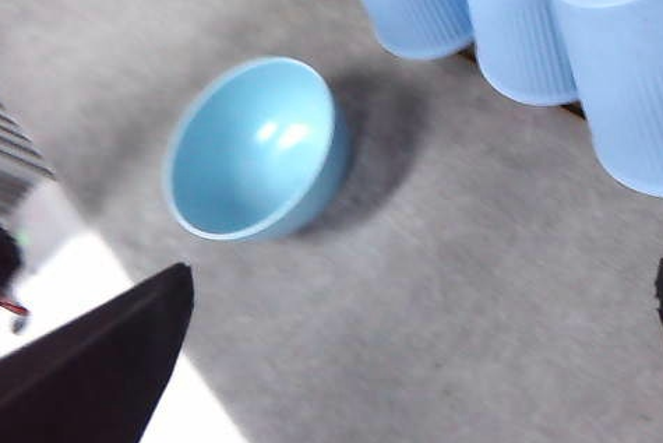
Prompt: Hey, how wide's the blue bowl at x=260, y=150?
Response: 4.7 inches

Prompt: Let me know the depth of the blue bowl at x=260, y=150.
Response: 16.9 inches

